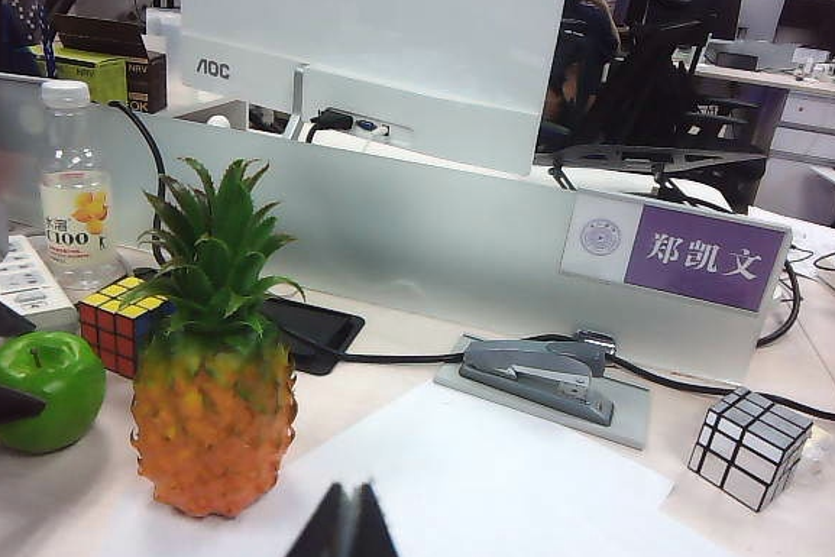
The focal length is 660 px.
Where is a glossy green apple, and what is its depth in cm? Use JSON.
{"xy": [57, 368], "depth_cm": 43.7}
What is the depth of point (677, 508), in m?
0.47
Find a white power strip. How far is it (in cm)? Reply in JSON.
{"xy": [20, 281], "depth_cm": 58.7}
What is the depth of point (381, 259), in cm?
69.4
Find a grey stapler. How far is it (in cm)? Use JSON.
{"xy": [552, 375], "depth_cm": 55.9}
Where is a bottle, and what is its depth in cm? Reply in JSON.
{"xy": [75, 191], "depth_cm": 63.2}
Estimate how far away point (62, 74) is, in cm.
91.6
